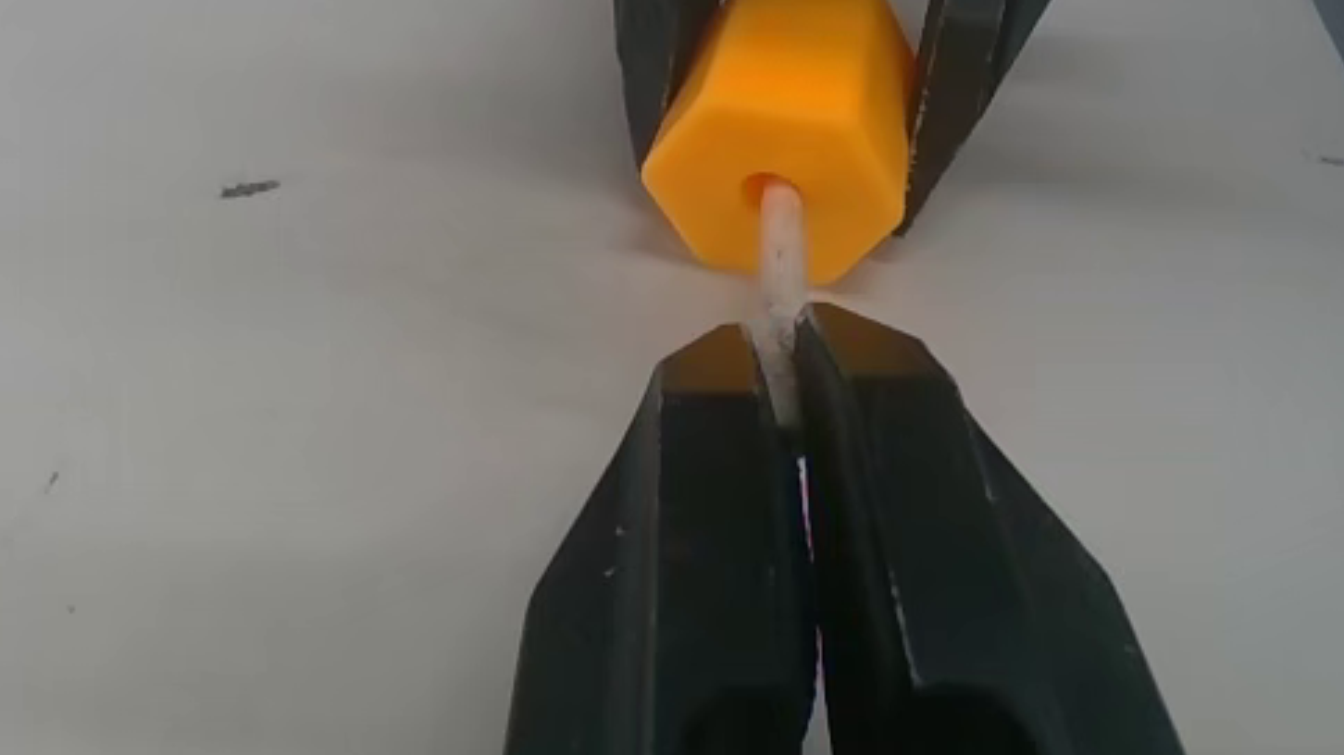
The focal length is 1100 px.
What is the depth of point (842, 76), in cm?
12.8
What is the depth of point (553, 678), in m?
0.062
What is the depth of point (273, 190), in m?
0.152
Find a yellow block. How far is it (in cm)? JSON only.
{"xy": [795, 98], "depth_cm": 12.5}
